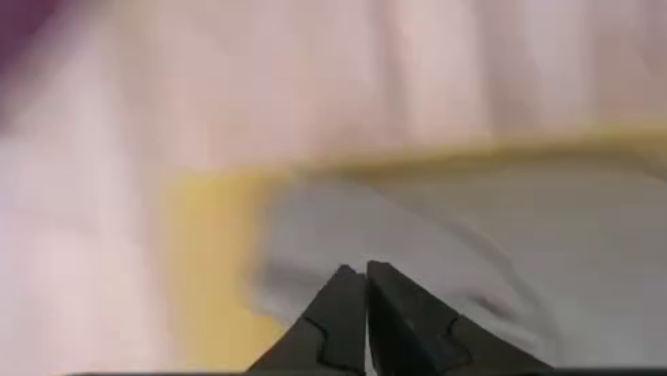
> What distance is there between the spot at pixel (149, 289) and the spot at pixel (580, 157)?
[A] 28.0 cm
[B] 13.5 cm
[A] 28.0 cm
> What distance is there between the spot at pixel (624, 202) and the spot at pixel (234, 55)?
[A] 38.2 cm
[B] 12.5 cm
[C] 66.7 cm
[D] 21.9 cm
[D] 21.9 cm
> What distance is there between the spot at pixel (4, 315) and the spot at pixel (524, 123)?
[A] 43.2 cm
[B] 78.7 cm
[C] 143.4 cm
[A] 43.2 cm
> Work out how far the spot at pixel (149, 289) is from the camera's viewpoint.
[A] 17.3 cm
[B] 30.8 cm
[B] 30.8 cm
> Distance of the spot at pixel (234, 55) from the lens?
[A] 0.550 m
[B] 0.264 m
[B] 0.264 m
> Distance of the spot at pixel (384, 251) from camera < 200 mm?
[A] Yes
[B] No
[B] No
